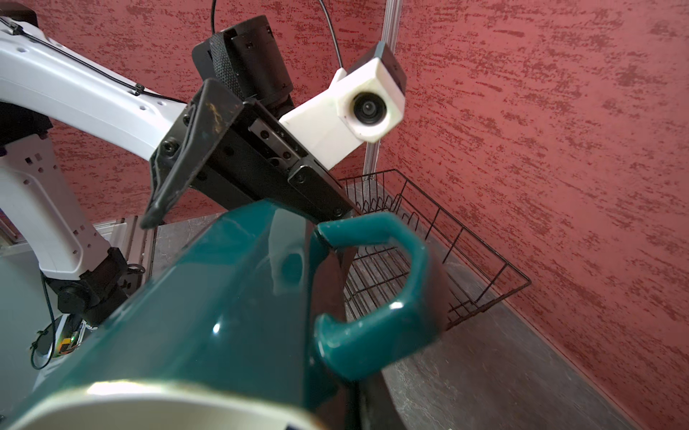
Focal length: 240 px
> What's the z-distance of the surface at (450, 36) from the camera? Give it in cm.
Looks like 56.4 cm.
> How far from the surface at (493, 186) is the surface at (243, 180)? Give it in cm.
About 56.2 cm, straight-line.
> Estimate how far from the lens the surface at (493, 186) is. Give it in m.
Approximately 0.549 m.
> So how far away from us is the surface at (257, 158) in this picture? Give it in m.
Close to 0.170 m.
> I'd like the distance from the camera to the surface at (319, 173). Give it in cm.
17.2 cm or so.
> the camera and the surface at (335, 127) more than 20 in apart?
no
